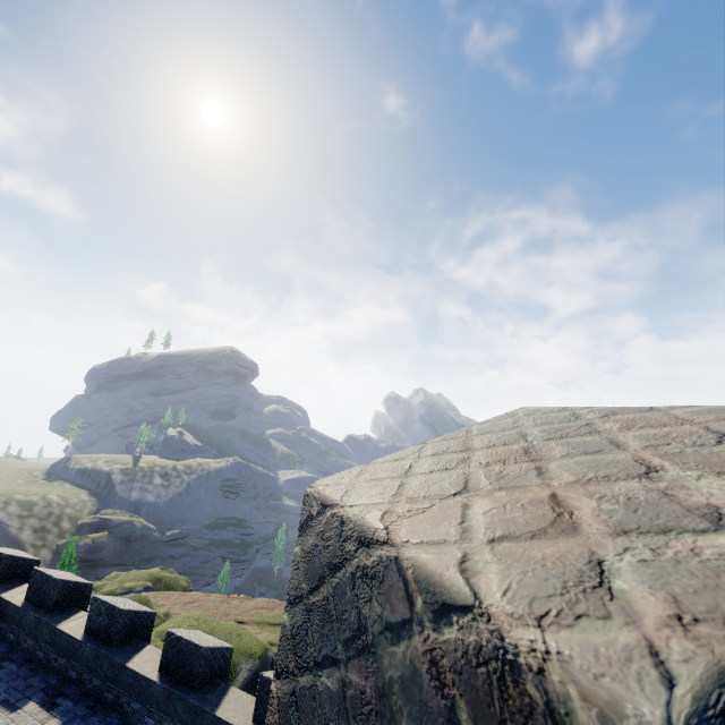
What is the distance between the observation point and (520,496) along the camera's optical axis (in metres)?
0.95

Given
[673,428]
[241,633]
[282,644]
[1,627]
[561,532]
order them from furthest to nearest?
[241,633] → [1,627] → [282,644] → [673,428] → [561,532]

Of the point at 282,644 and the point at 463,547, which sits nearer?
the point at 463,547

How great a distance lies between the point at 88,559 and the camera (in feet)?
246

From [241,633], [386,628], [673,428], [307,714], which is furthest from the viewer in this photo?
[241,633]

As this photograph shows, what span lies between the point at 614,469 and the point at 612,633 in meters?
0.61

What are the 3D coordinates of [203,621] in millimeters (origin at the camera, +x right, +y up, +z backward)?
(-15299, -24881, -34844)

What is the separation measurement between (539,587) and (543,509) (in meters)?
0.29

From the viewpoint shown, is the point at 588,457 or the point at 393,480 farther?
the point at 393,480

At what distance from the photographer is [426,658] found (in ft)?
2.18

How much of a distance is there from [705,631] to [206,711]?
11771mm

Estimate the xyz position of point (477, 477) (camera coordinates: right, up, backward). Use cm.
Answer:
(37, -37, -115)

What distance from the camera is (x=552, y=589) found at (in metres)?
0.59

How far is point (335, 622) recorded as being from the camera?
3.34 feet

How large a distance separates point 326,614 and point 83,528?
4182 inches

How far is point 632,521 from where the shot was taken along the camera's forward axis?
721 mm

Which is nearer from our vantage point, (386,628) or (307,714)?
(386,628)

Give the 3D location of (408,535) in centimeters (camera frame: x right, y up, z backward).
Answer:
(11, -42, -88)

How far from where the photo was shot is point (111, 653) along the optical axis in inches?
386

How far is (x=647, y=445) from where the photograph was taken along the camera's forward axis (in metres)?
1.09

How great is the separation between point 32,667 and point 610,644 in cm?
1610

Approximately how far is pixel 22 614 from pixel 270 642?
132ft

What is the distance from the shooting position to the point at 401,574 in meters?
0.79
